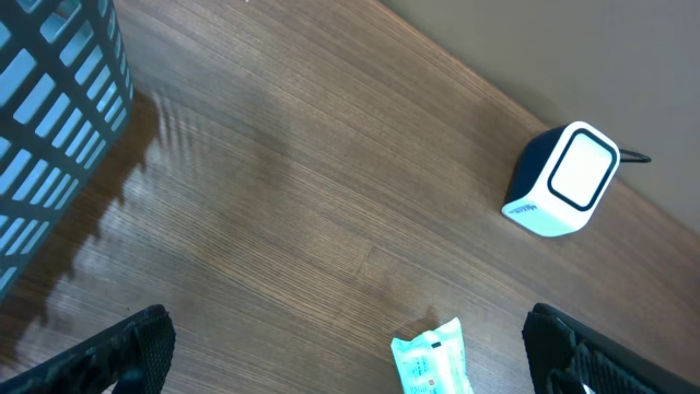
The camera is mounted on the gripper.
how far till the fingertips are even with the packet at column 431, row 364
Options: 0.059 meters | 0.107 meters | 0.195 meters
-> 0.195 meters
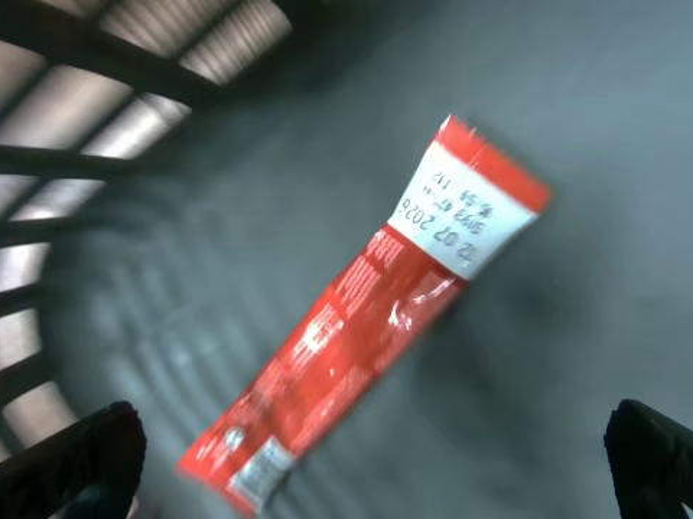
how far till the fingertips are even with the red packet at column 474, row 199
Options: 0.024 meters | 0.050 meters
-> 0.050 meters
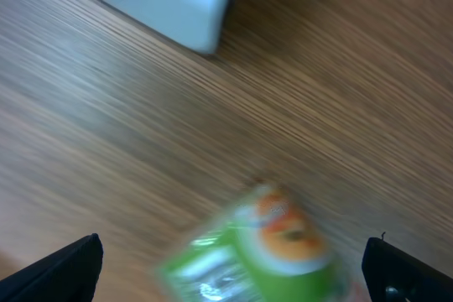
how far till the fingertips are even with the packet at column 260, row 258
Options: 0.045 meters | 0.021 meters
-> 0.045 meters
